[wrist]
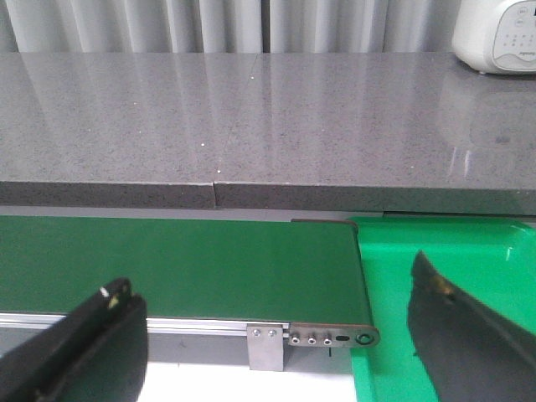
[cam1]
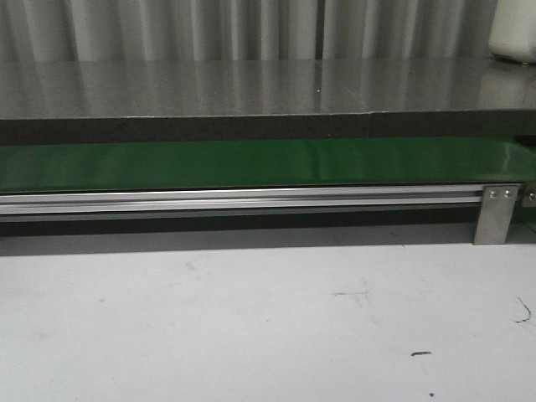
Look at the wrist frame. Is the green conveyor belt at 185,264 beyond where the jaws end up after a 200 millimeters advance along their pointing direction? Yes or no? Yes.
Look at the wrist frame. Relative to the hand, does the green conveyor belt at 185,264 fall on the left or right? left
